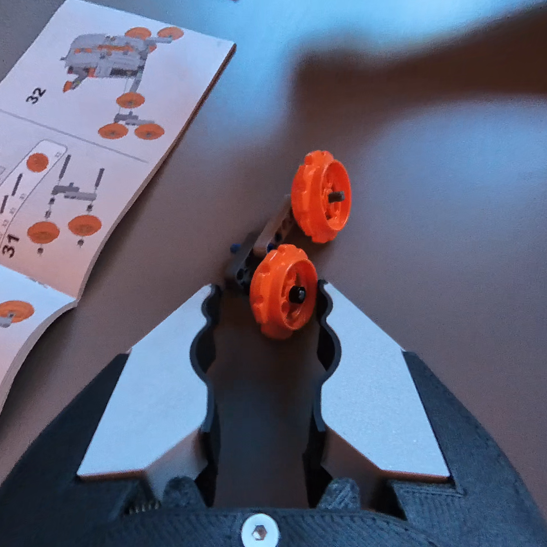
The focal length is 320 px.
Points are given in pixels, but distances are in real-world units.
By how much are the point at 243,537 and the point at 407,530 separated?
0.03 m

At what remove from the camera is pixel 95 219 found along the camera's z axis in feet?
0.55

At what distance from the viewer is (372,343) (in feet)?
0.31

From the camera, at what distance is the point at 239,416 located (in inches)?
5.23

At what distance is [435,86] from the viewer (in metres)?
0.20

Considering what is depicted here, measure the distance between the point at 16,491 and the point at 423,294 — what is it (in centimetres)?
15.8

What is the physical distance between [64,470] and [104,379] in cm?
2.6

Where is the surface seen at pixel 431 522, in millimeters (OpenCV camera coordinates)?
(27, 43, 50)

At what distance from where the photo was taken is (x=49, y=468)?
5.8cm

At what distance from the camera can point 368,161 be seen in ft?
0.60

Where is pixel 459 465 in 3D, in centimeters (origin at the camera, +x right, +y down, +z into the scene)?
(3.7, 3.9, 5.9)

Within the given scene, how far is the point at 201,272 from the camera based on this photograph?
0.16 m

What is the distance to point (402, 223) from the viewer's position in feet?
0.55

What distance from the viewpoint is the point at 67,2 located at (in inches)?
9.40

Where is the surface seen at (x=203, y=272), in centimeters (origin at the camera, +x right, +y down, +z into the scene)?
(-3.6, 0.1, 16.1)
